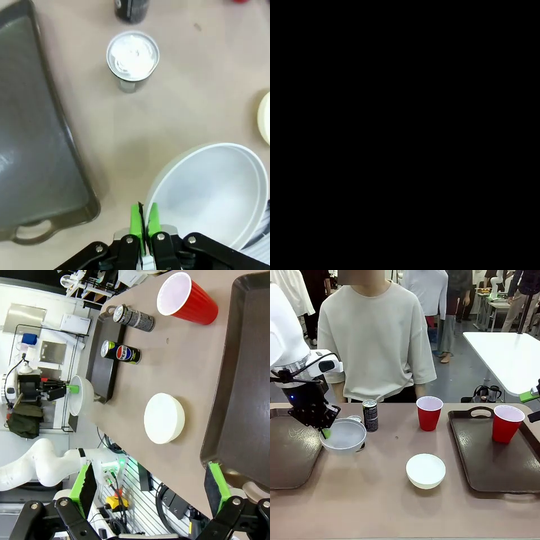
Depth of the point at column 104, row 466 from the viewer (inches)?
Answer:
The depth is 36.2 inches.
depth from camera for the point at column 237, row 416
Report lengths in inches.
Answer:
13.0 inches, roughly.
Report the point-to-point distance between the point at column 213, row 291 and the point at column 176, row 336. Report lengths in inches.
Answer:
Straight line: 5.8 inches.
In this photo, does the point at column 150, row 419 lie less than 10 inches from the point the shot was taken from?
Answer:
No
